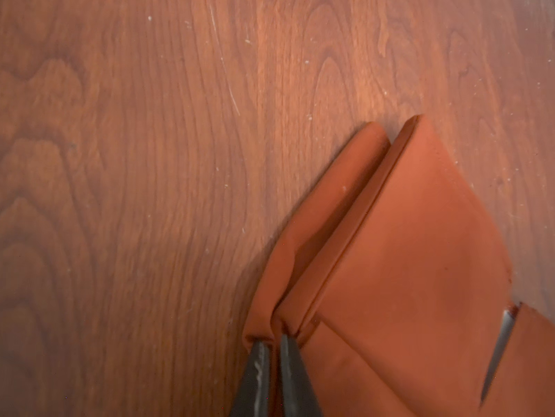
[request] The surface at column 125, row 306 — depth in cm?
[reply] 9.0 cm
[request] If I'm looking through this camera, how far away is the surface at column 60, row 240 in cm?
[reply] 8.7 cm
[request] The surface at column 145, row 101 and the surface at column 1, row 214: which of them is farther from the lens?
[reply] the surface at column 145, row 101
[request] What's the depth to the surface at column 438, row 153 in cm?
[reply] 16.8 cm
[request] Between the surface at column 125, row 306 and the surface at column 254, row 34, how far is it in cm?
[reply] 14.1 cm
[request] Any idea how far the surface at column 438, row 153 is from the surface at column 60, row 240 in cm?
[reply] 21.8 cm
